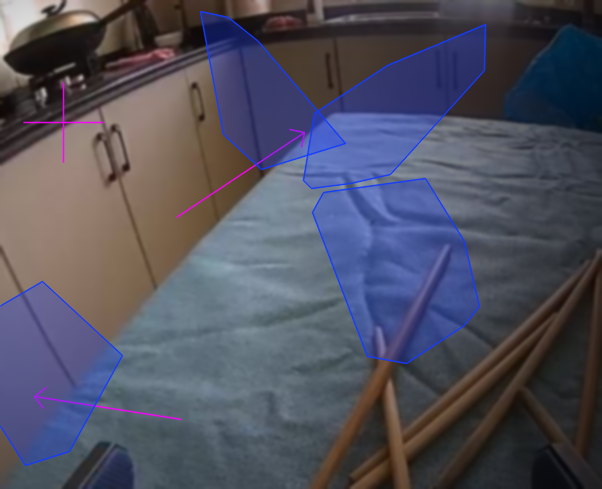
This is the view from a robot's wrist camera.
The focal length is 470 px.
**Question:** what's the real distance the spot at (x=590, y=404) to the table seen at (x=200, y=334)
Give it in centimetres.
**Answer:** Roughly 23.2 centimeters.

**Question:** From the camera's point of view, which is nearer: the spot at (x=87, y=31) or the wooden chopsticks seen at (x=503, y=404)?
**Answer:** The wooden chopsticks seen at (x=503, y=404).

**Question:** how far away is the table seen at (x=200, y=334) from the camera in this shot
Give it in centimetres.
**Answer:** Roughly 29.0 centimeters.

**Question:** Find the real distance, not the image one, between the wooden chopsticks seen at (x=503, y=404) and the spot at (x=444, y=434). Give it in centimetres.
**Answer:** Roughly 3.4 centimeters.

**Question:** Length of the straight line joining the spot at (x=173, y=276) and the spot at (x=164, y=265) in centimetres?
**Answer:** Roughly 102.4 centimeters.

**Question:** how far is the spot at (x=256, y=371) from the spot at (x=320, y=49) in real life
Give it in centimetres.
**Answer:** Roughly 149.2 centimeters.

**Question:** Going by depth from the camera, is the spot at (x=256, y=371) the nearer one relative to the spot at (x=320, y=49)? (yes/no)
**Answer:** Yes.

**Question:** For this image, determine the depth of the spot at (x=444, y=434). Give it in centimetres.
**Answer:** Roughly 20.5 centimeters.

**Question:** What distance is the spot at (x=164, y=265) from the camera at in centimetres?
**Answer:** Roughly 133.3 centimeters.

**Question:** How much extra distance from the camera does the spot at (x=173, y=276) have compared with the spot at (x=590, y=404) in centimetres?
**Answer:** Roughly 15.6 centimeters.

